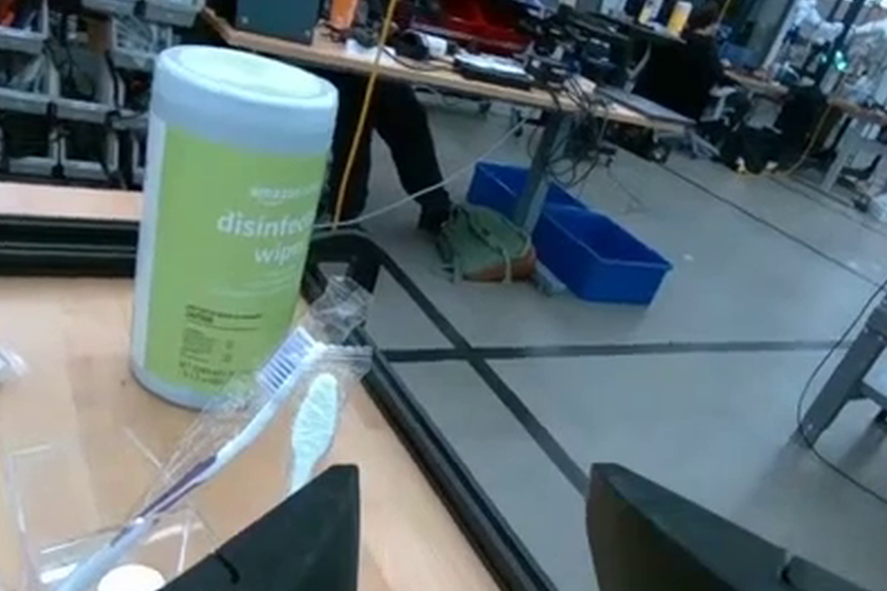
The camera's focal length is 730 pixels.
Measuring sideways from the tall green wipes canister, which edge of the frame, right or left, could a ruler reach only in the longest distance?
right
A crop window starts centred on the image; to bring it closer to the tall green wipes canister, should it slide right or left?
left
